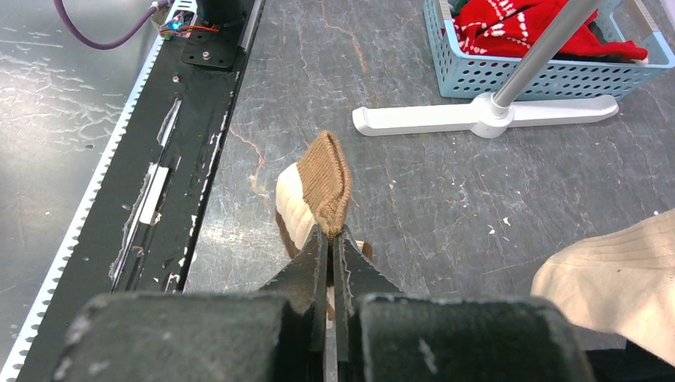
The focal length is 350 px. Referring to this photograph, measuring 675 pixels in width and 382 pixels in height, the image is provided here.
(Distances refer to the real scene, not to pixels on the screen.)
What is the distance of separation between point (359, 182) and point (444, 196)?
105 millimetres

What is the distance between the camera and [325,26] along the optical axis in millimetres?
527

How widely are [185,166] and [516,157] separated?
417 mm

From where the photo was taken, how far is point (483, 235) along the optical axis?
0.399 m

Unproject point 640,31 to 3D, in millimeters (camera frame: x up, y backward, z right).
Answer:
(222, -472, 420)

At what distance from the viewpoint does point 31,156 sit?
1.281 feet

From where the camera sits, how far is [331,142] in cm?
15.5

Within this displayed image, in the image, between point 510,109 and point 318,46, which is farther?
point 318,46

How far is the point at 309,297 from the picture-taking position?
0.242ft

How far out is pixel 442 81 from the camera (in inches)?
18.68

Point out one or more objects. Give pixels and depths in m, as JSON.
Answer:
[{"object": "loose sock", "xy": [318, 187], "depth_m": 0.153}]

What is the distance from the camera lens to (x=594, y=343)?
0.356 meters

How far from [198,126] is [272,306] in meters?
0.438

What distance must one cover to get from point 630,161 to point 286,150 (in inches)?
18.34

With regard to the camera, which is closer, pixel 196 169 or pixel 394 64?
pixel 196 169

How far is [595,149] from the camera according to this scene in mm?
469

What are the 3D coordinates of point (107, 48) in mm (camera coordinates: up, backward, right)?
(196, -467, -312)

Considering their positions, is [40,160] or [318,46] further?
[318,46]
